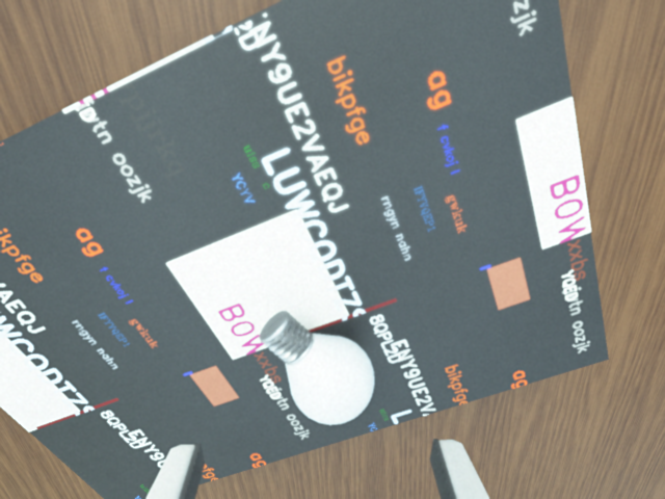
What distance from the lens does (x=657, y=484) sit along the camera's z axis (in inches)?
8.88

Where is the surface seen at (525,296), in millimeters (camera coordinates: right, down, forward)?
(63, 15, 131)

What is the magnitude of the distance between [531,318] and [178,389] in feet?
0.42

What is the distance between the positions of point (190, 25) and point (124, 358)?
11.0 cm

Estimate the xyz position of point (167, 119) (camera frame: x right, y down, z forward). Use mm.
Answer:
(-43, -34, 104)

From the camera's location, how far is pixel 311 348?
118 millimetres

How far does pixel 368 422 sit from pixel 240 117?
0.393 feet

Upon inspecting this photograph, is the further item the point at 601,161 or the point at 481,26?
the point at 601,161

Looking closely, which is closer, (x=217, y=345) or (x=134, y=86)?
(x=134, y=86)

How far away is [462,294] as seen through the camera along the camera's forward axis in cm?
13.0

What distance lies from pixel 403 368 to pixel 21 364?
0.13 m

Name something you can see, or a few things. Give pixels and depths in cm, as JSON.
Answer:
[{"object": "book", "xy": [304, 209], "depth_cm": 11.6}, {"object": "bulb", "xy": [320, 369], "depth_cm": 11.6}]

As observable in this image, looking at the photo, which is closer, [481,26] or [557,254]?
[481,26]

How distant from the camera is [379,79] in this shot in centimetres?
10.1

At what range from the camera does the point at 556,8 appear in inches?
3.74

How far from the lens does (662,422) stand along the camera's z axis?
0.665 feet

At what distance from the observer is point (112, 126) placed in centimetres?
10.5

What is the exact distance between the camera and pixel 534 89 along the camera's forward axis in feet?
0.34
